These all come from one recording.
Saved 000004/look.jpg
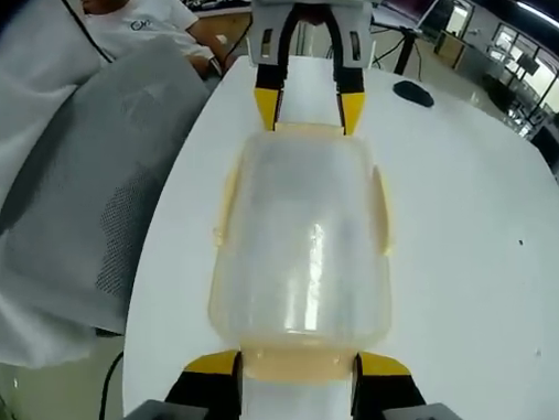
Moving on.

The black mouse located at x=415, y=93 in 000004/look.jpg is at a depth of 16in.
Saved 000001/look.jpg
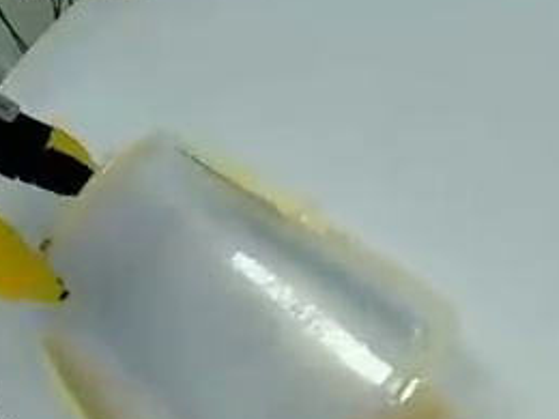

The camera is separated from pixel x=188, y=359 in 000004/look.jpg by 7in.
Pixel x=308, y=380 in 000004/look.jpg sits 4in from the camera.
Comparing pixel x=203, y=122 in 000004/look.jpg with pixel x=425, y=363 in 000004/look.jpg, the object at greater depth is pixel x=203, y=122 in 000004/look.jpg.
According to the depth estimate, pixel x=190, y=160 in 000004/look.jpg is 12in from the camera.
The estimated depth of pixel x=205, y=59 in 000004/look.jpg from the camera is 28in.
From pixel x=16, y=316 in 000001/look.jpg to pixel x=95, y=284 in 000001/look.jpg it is 4in.
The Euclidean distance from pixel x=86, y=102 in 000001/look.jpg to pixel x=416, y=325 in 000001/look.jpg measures 14in.
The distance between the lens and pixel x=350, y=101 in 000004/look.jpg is 7in.
